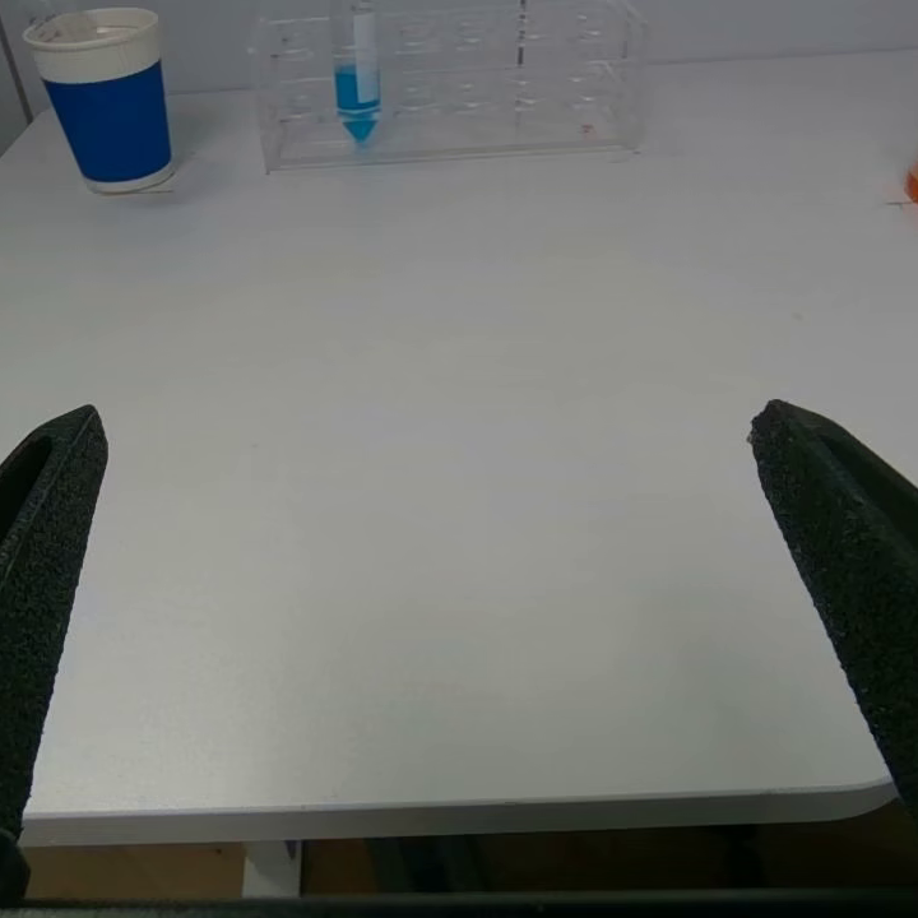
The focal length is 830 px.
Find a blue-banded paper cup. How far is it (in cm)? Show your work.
Location: (96, 46)
Edge pixels: (53, 106), (164, 95)
Apparent span = √((164 - 53)² + (106 - 95)²) = 112 px
True span ≈ 6.5 cm
Distance from the camera = focal length × true span / apparent span = 830 × 6.5 / 112 = 48.2 cm
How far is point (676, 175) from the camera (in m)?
0.481
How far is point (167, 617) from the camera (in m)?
0.263
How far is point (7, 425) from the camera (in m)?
0.345
